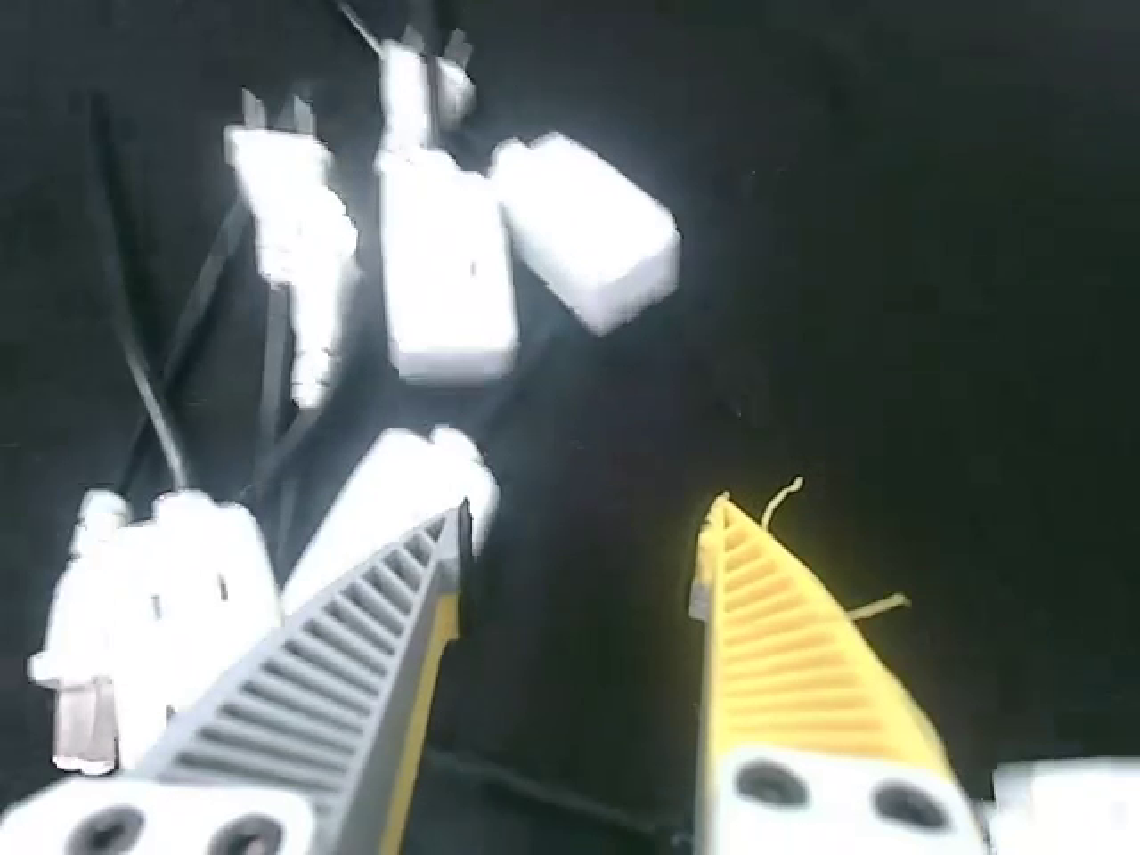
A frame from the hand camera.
(1) How broad is the tilted white block at <586, 234>?
Solution: roughly 37 mm
(2) How far is the long white block at <447, 268> located from the tilted white block at <586, 234>?
Solution: roughly 38 mm
(3) Find the depth of the loose plug.
Solution: roughly 213 mm
